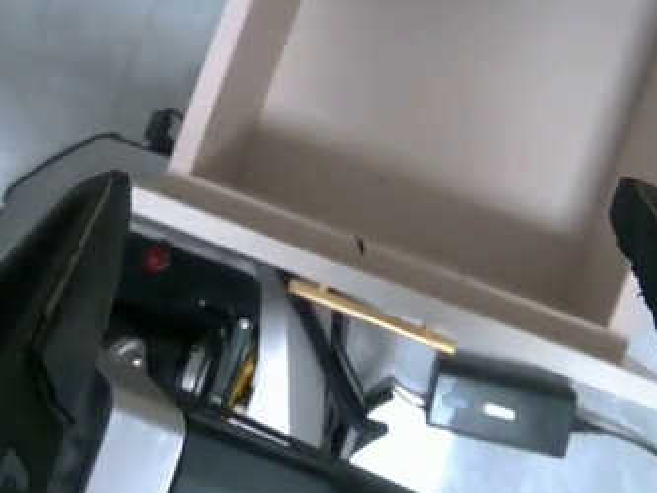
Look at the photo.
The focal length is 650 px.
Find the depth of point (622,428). 969 millimetres
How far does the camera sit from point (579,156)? 575 millimetres
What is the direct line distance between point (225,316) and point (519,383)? 430 millimetres
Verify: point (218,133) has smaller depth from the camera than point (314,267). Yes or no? no
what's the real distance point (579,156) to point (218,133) 320 millimetres
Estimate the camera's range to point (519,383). 934 millimetres
